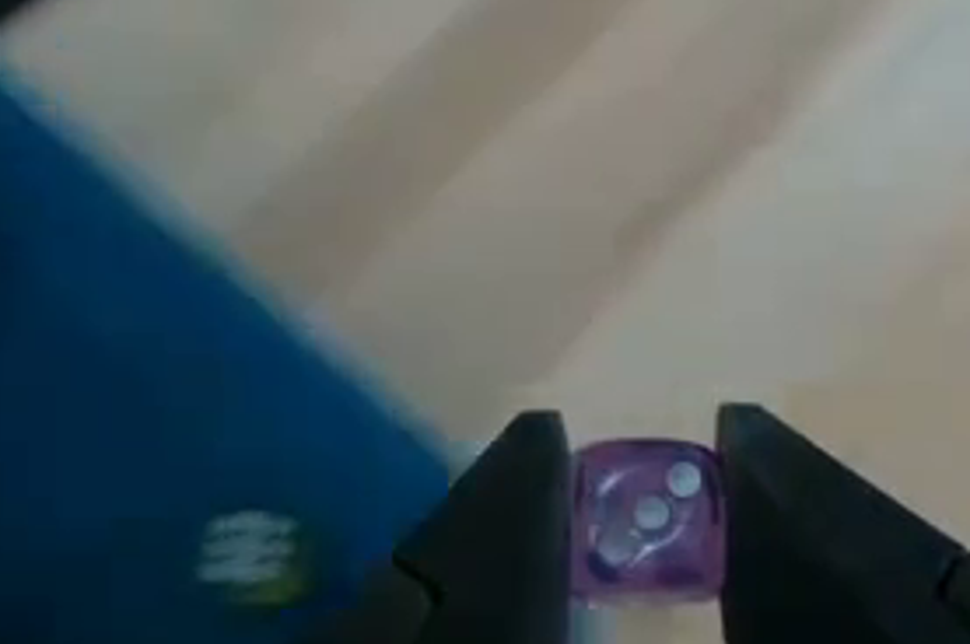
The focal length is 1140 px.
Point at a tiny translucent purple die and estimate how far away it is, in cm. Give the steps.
Position in the image: (642, 523)
Edges: (647, 439), (647, 600)
Span in pixels = 600 - 439 = 161 px
True span: about 1.4 cm
Depth = focal length * true span / span in pixels = 1140 * 1.4 / 161 = 9.9 cm
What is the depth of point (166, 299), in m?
0.181
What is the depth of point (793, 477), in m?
0.088
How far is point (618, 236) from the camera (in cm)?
23.5
